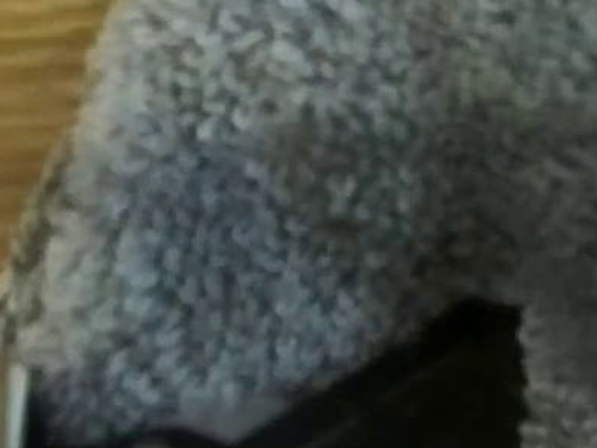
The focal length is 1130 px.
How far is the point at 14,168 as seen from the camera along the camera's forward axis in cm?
14.7

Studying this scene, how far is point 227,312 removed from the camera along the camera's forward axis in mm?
118

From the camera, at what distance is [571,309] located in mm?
118

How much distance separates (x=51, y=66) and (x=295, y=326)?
46mm

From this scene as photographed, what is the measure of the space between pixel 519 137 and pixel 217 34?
0.105ft

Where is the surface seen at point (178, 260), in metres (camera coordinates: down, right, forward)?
(0.003, -0.011, 0.117)

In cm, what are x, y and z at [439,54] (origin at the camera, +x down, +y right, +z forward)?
(-1.7, 1.4, 11.5)

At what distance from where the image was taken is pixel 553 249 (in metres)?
0.12

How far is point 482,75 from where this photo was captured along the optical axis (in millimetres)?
114

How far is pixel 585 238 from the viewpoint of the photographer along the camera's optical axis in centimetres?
11.4

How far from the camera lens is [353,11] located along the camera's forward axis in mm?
115

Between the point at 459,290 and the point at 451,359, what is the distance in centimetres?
1.3

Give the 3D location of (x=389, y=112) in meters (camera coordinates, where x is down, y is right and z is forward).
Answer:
(-0.011, 0.009, 0.117)

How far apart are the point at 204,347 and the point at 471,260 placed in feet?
0.09

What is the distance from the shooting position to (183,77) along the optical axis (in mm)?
116

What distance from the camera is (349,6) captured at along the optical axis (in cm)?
11.5
